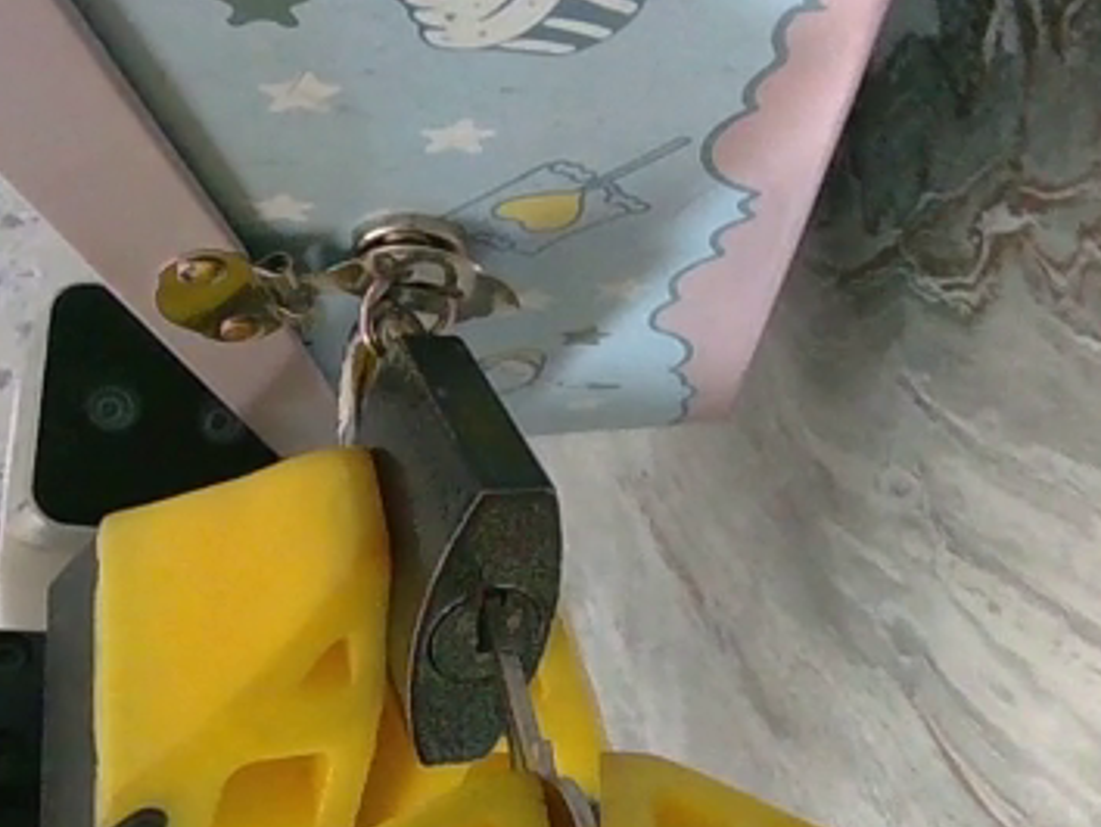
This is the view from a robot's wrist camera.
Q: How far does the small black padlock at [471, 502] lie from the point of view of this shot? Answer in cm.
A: about 10.2 cm
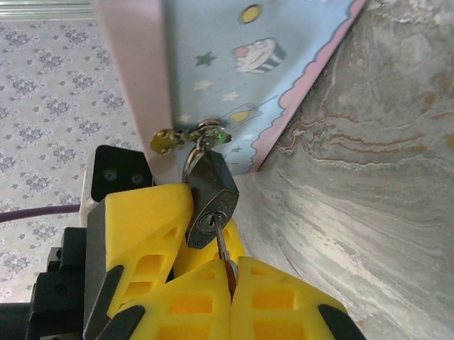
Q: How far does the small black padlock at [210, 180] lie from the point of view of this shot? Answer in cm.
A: about 10.8 cm
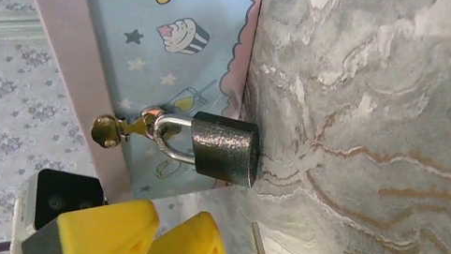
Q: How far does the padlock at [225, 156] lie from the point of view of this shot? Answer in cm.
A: about 16.0 cm
